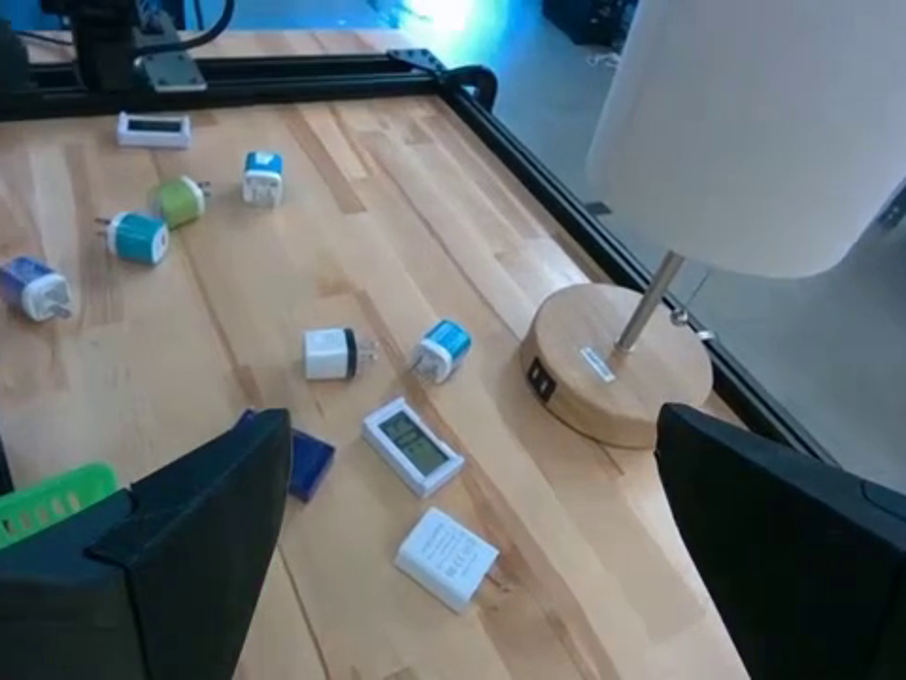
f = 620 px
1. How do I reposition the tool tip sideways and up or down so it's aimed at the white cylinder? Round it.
Approximately 14 centimeters right and 6 centimeters up.
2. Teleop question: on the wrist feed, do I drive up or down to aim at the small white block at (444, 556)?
Down, in the image.
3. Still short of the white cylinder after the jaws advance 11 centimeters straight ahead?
yep
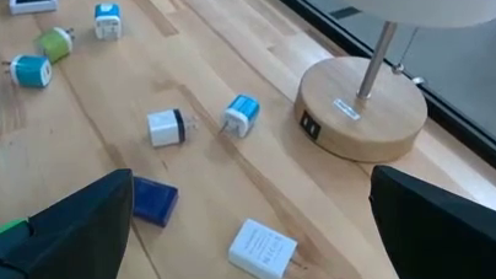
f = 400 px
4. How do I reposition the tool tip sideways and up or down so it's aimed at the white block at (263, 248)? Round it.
Approximately 2 centimeters right and 15 centimeters down.
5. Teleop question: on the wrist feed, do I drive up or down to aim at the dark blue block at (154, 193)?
Down, in the image.
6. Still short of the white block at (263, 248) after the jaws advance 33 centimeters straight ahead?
nope
